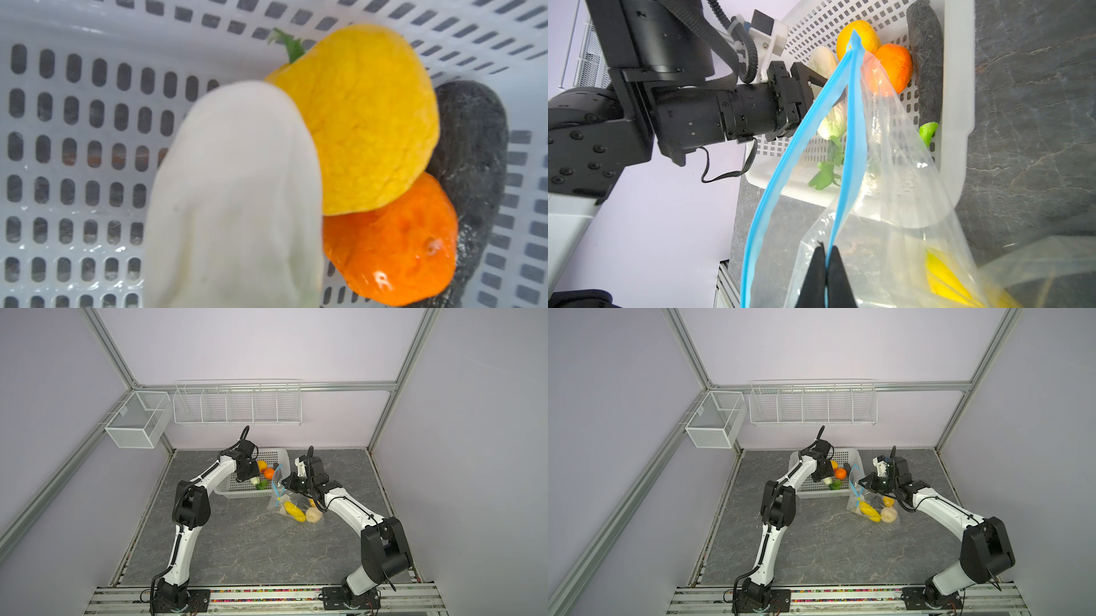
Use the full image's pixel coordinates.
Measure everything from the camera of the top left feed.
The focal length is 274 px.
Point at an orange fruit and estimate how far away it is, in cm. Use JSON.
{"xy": [392, 245], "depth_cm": 10.5}
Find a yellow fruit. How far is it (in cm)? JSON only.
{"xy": [358, 120], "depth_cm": 7.8}
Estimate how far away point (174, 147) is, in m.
0.07
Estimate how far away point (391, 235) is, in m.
0.10
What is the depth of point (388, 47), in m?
0.08
